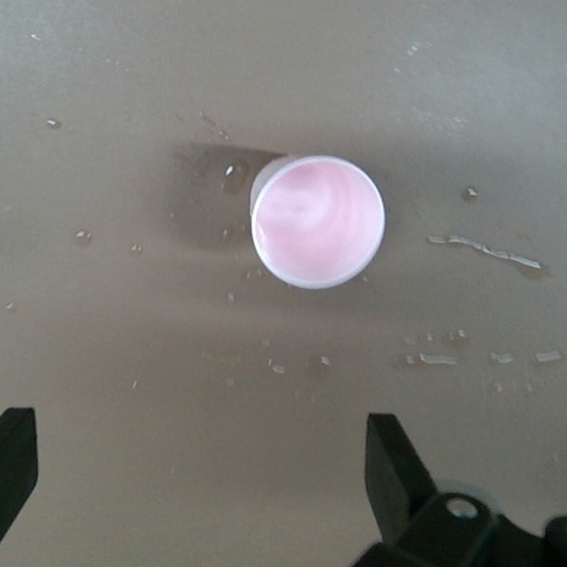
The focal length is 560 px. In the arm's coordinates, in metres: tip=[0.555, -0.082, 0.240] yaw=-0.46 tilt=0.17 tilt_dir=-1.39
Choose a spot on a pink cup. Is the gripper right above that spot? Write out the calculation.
Pink cup: pixel (317, 207)
Going straight down, the gripper lands at: (186, 242)
Gap right in the image ≈ 0.090 m
Gap up in the image ≈ 0.026 m
Image right, in the arm's axes = (cos(yaw), sin(yaw)) = (cos(-0.46), sin(-0.46)) = (0.896, -0.444)
Image up, in the arm's axes = (-sin(yaw), cos(yaw)) = (0.444, 0.896)
Move = gap right · image right + gap up · image up = 0.090 · (0.896, -0.444) + 0.026 · (0.444, 0.896) = (0.092, -0.017) m
Target = tip + move = (0.555, -0.082) + (0.092, -0.017) = (0.647, -0.099) m
Distance to move = √(0.092² + (-0.017)²) = 0.094 m
Lined up (within 0.02 m)? 0.094 ≥ 0.02, so no
